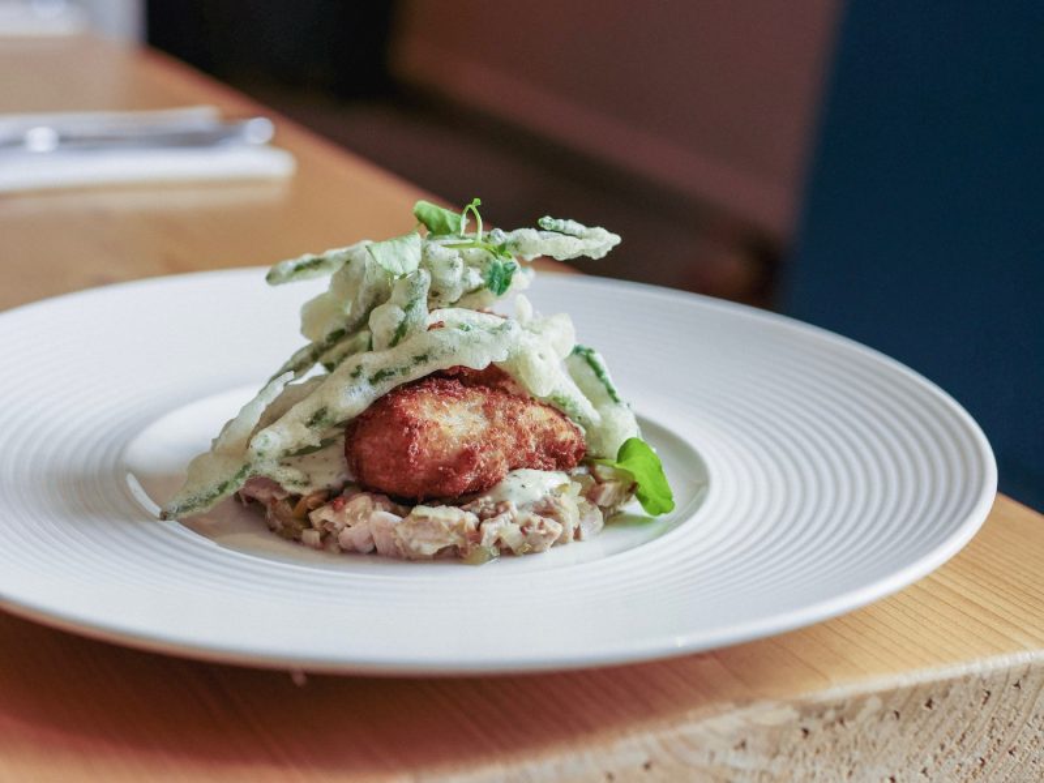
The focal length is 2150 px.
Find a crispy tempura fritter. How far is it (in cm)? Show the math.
Location: (454, 439)
Edges: (345, 446), (580, 431)
Apparent size = √((580 - 345)² + (446 - 431)²) = 235 px
True size ≈ 5.9 cm
Distance = focal length × true size / apparent size = 2150 × 5.9 / 235 = 54.0 cm
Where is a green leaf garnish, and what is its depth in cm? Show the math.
Location: (645, 475)
Edges: (624, 441), (668, 512)
Apparent size = √((668 - 624)² + (512 - 441)²) = 84 px
True size ≈ 2.1 cm
Distance = focal length × true size / apparent size = 2150 × 2.1 / 84 = 53.8 cm
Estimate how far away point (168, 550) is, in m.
0.506
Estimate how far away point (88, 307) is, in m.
0.660
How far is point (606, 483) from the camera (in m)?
0.553
